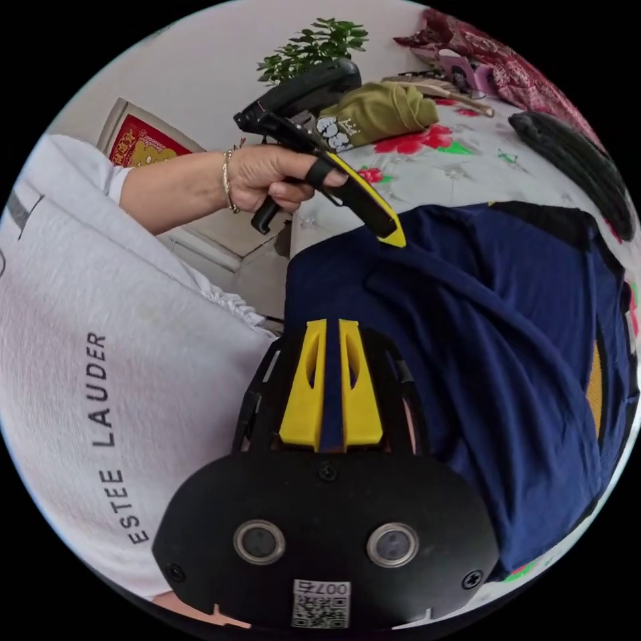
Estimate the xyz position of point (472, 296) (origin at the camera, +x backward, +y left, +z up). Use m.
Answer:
(-0.183, -0.183, 0.037)

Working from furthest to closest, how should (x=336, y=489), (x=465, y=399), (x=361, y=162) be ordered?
(x=361, y=162) → (x=465, y=399) → (x=336, y=489)

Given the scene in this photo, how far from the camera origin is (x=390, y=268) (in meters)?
0.26

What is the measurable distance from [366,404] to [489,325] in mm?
215

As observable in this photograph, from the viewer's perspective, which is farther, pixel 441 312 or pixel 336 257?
pixel 336 257

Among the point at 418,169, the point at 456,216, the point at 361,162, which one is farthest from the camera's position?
the point at 361,162

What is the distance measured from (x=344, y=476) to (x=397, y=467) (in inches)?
0.63

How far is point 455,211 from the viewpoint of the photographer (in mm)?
219

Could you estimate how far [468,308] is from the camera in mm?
186

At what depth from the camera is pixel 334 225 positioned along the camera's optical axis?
1.159 ft

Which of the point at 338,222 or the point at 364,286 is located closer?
the point at 364,286

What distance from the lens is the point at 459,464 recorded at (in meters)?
0.15

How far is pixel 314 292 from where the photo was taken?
12.48 inches

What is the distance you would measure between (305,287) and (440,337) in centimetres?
23.2

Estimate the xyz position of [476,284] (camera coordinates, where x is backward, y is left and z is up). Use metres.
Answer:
(-0.184, -0.193, 0.053)

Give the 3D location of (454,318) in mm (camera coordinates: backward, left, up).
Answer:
(-195, -162, 11)

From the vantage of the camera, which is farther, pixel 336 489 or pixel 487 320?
pixel 487 320

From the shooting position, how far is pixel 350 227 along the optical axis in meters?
0.33

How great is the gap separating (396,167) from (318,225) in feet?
0.79

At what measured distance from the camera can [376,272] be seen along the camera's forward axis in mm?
270

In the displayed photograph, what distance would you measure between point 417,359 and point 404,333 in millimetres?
38

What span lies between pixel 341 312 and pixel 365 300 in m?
0.04

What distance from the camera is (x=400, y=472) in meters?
0.04
